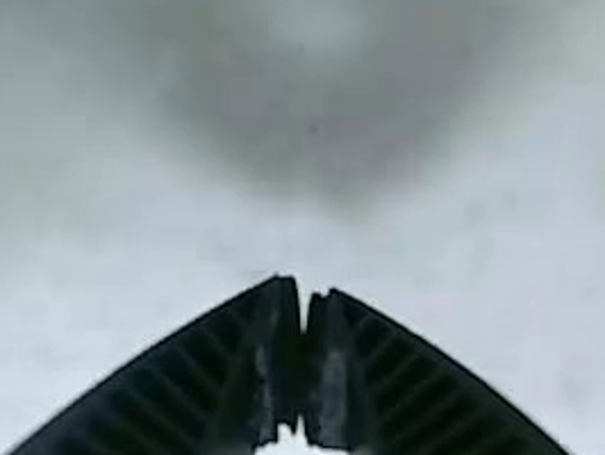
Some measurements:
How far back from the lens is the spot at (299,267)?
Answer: 164 mm
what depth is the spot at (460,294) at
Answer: 167 mm
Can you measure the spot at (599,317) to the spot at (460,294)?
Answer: 24 mm
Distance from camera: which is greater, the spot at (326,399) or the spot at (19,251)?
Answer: The spot at (19,251)
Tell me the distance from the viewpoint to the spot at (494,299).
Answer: 168 mm
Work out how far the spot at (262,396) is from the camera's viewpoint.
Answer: 124 mm
